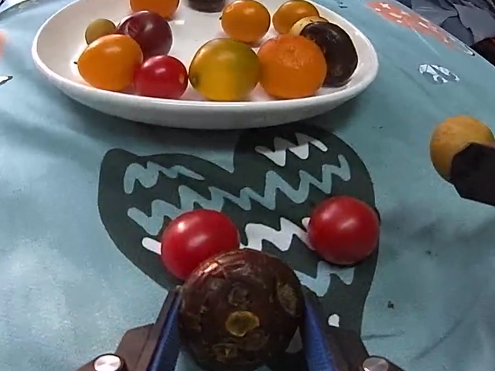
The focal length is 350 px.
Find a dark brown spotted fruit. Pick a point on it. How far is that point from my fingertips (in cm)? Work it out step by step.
Where the fingertips would meet: at (239, 302), depth ≈ 13.1 cm
Dark brown spotted fruit: at (241, 300), depth ≈ 10.4 cm
Ahead = object depth − fingertip depth = 10.4 − 13.1 = -2.7 cm
Right of the fingertips ≈ 0.1 cm
Down from the fingertips ≈ -0.8 cm
Straight-line distance = √(ahead² + right² + down²) = √((-2.7)² + 0.1² + (-0.8)²) = 2.8 cm
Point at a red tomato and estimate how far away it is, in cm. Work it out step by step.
Pixel: (198, 234)
Edge pixels: (162, 259), (229, 219)
Size in pixels = √((229 − 162)² + (259 − 219)²) = 78 px
Physical size ≈ 2.9 cm
Distance = focal length × physical size ÷ size in pixels = 350 × 2.9 ÷ 78 = 13.0 cm
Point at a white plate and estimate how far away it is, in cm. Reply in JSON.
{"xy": [58, 45], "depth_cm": 20.5}
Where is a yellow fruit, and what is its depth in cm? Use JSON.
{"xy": [453, 134], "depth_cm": 10.0}
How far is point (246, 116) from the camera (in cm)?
15.8
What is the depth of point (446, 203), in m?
0.181
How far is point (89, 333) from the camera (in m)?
0.115
